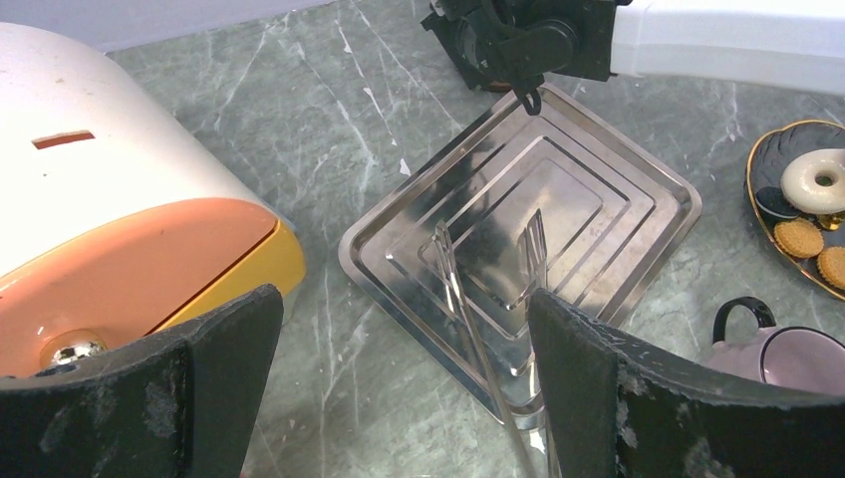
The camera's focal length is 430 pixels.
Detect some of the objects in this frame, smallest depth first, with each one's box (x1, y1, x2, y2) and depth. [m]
white orange container: [0, 23, 305, 376], 0.175 m
pink mug: [705, 297, 845, 395], 0.360 m
white donut: [781, 148, 845, 215], 0.445 m
round brown cookie: [817, 247, 845, 290], 0.454 m
metal tongs: [433, 210, 560, 478], 0.459 m
round brown cookie: [774, 218, 824, 259], 0.461 m
silver metal tray: [339, 86, 702, 429], 0.477 m
black plate: [745, 120, 845, 301], 0.505 m

